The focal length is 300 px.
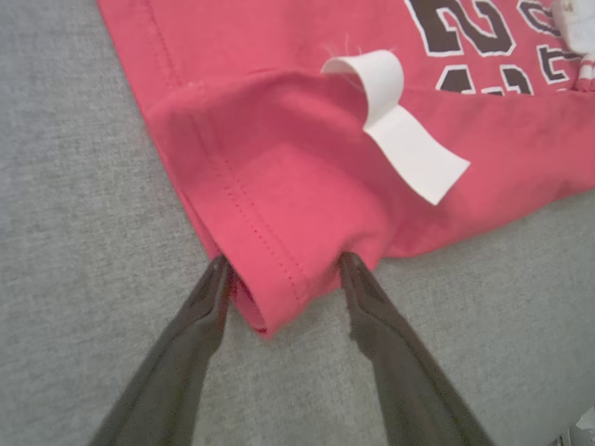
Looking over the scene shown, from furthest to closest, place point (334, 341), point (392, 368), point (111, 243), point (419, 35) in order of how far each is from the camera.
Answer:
point (419, 35), point (334, 341), point (111, 243), point (392, 368)

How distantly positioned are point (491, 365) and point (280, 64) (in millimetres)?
176

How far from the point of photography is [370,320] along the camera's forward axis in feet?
0.26

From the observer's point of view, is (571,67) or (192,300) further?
(571,67)

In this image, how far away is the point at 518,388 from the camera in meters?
0.16

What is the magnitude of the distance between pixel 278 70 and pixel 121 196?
6.5 centimetres

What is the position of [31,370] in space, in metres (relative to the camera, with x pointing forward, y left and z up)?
(0.081, 0.078, -0.044)

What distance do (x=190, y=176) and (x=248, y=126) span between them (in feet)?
0.08

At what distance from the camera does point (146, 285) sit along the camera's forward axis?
0.315 ft

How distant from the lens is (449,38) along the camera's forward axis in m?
0.16

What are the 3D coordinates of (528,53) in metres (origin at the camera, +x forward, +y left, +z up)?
(0.191, -0.144, 0.106)

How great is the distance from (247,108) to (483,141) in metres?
0.12

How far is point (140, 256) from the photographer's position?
0.317 feet

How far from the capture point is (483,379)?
5.90 inches

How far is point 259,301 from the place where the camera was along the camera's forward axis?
0.310ft

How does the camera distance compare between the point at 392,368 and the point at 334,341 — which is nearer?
the point at 392,368

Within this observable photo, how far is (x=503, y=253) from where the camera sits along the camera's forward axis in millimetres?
161

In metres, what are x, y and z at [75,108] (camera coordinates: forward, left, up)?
(0.097, 0.074, 0.038)

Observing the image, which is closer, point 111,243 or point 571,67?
point 111,243

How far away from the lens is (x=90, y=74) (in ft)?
0.33

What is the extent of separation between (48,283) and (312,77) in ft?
0.34

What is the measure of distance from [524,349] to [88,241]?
0.701 ft

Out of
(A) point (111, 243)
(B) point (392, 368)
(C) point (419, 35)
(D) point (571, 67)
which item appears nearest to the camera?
(B) point (392, 368)
